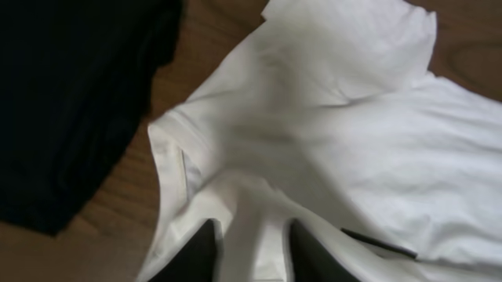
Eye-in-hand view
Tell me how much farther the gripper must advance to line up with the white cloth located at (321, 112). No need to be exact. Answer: The white cloth located at (321, 112) is 16 centimeters ahead.
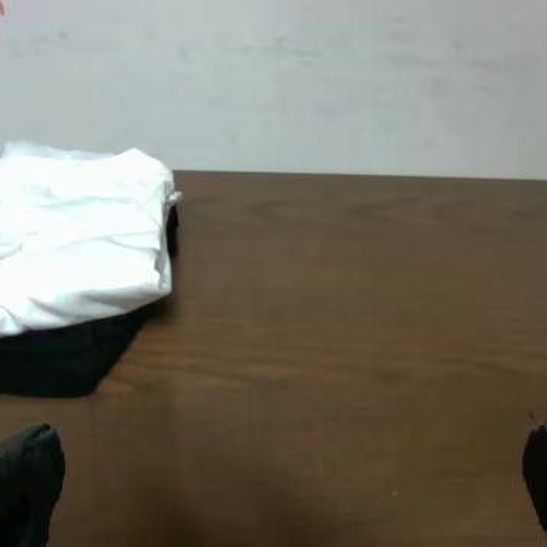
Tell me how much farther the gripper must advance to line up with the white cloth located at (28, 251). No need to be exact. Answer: The white cloth located at (28, 251) is 21 centimeters ahead.
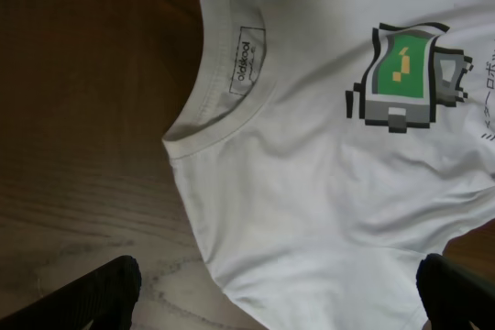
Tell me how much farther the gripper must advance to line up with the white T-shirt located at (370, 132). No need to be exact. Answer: The white T-shirt located at (370, 132) is 20 centimeters ahead.
